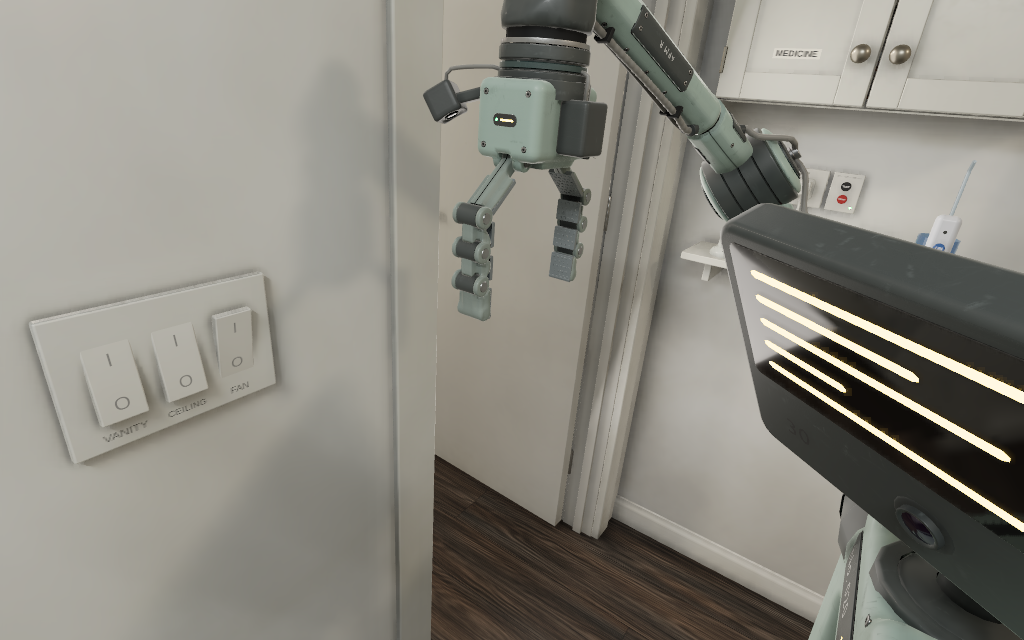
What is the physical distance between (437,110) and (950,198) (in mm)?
1172

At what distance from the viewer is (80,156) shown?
0.347m

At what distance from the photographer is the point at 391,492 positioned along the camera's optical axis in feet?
2.408

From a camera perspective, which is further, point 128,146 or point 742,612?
point 742,612

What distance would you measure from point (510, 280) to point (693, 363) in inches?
22.92

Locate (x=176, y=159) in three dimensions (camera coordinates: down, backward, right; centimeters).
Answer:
(-12.2, -39.5, -25.4)

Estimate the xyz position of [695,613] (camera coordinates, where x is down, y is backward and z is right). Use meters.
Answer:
(0.837, -1.484, 0.523)

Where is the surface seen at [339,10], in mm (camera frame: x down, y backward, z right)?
(-278, -467, -155)

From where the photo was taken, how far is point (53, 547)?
402 mm

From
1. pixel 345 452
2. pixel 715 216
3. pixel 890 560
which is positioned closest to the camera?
pixel 890 560

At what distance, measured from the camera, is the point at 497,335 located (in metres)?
1.656

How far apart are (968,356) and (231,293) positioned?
0.489 m

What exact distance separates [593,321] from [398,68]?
1.044 metres

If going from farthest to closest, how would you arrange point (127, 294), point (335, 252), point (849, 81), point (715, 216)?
1. point (715, 216)
2. point (849, 81)
3. point (335, 252)
4. point (127, 294)

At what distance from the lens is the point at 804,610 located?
4.891 feet

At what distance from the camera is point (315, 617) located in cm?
67.7

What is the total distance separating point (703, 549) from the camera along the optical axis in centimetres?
162.8

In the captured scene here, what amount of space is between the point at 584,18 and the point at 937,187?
1116 millimetres

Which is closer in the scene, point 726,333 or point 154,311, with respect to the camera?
point 154,311

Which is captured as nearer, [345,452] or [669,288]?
[345,452]

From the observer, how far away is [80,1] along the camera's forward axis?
0.326 meters

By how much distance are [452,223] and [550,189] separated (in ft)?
1.268

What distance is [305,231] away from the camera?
50.3cm
